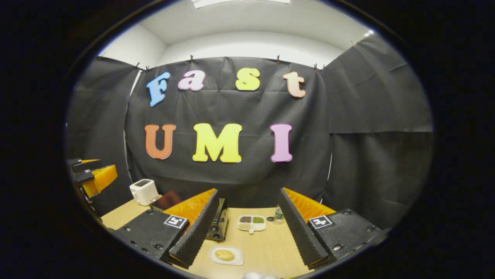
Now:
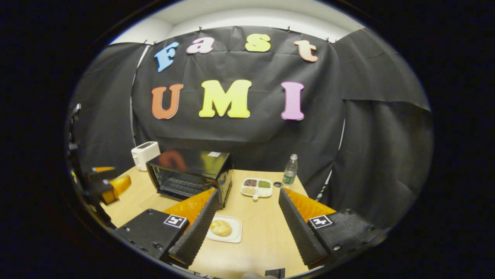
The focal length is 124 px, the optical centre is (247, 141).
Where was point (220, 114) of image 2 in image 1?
[213, 158]
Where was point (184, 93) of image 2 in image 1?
[177, 135]
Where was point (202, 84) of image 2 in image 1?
[194, 127]
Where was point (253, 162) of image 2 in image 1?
[246, 201]
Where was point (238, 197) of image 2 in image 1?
[236, 232]
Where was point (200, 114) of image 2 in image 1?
[194, 158]
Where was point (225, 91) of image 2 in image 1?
[216, 136]
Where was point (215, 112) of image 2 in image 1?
[208, 157]
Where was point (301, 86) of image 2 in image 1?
[290, 127]
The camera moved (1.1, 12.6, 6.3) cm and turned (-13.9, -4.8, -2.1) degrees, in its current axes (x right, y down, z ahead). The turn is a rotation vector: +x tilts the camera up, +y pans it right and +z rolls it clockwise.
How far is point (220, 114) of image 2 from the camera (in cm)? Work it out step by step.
Same point in image 1: (213, 158)
Lens distortion: too large to triangulate
Depth ≈ 80.5 cm
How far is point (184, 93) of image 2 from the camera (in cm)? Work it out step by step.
Same point in image 1: (177, 135)
Lens distortion: too large to triangulate
Depth ≈ 73.1 cm
